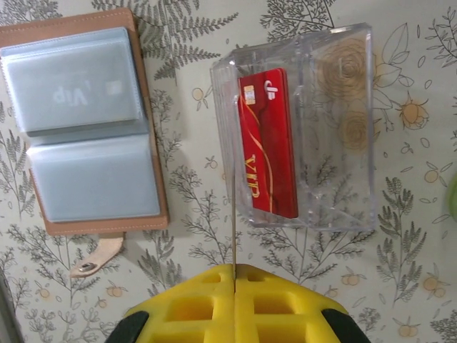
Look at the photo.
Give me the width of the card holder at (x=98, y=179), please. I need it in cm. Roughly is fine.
6 centimetres.

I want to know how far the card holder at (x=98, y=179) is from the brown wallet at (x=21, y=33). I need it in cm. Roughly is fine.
11 centimetres.

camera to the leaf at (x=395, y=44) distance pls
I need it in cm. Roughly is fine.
18 centimetres.

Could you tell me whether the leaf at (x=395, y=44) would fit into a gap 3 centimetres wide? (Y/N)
Y.

